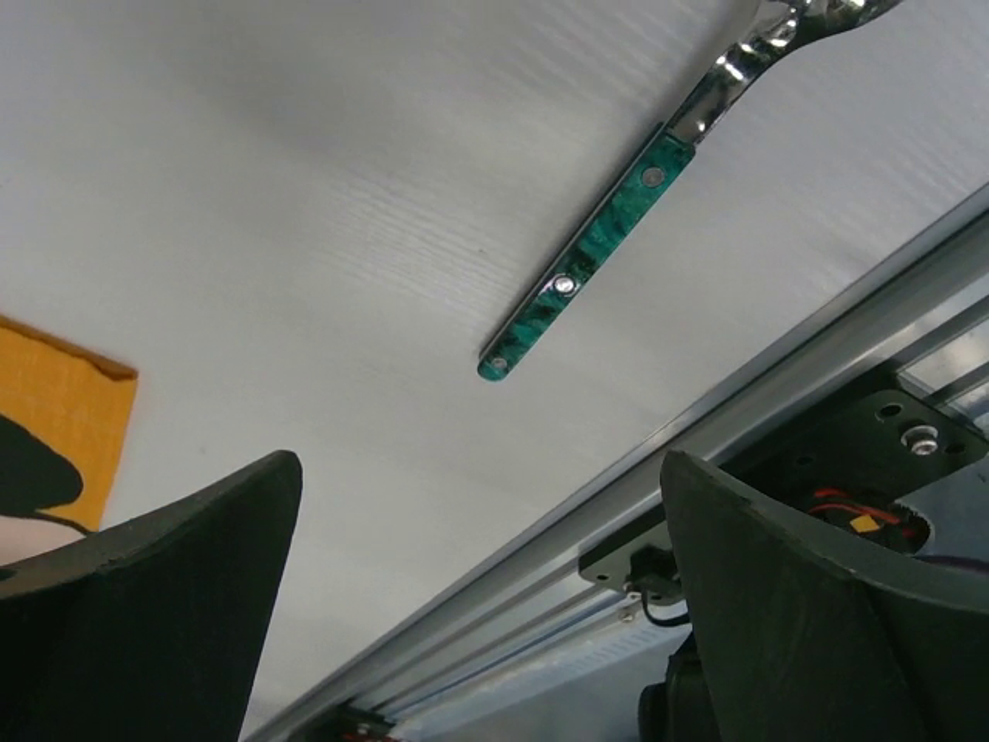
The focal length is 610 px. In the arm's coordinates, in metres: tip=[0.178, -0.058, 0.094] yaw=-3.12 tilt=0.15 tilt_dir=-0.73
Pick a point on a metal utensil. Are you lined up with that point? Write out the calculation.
Metal utensil: at (784, 27)
Spot straight below the gripper: (508, 266)
Error right in the picture ≈ 0.065 m
Error up in the picture ≈ 0.080 m
Picture right, in the arm's axes = (cos(yaw), sin(yaw)) = (cos(-3.12), sin(-3.12)) = (-1.000, -0.022)
Picture up, in the arm's axes = (-sin(yaw), cos(yaw)) = (0.022, -1.000)
Move = error right × picture right + error up × picture up = 0.065 × (-1.000, -0.022) + 0.080 × (0.022, -1.000) = (-0.063, -0.081) m
Target = tip + move = (0.178, -0.058) + (-0.063, -0.081) = (0.115, -0.139) m
Distance to move = √((-0.063)² + (-0.081)²) = 0.103 m
Lined up (within 0.02 m)? 0.103 ≥ 0.02, so no
